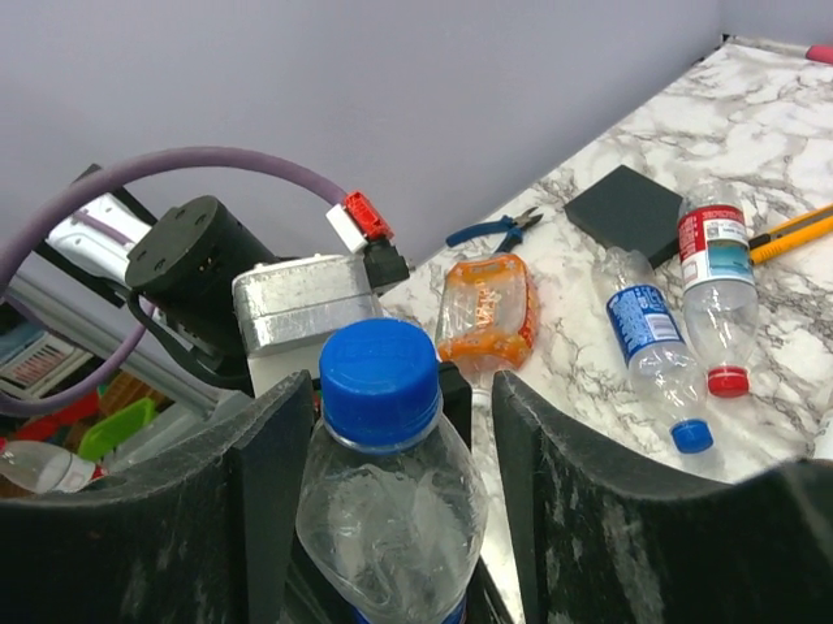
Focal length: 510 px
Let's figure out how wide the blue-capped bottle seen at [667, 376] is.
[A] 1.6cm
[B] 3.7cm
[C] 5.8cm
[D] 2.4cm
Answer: [C]
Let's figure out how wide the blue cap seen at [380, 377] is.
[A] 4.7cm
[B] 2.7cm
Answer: [B]
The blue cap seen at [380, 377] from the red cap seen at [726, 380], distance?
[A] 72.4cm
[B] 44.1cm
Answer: [B]
